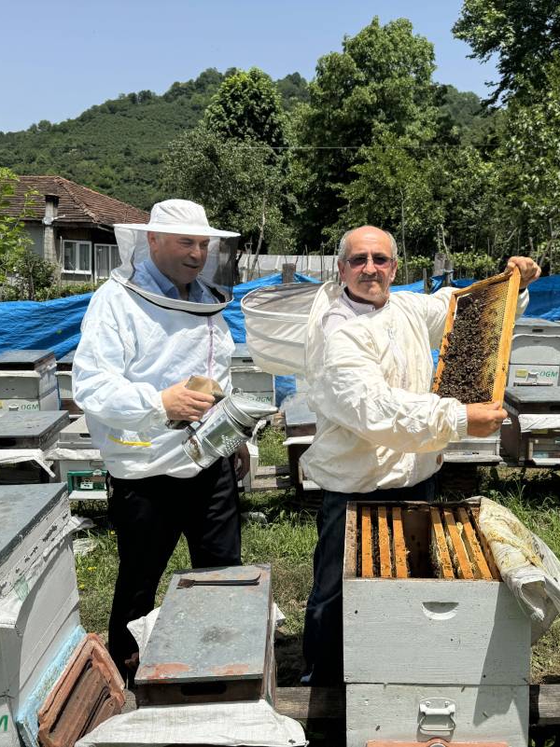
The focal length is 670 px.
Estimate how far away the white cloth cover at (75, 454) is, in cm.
437.9
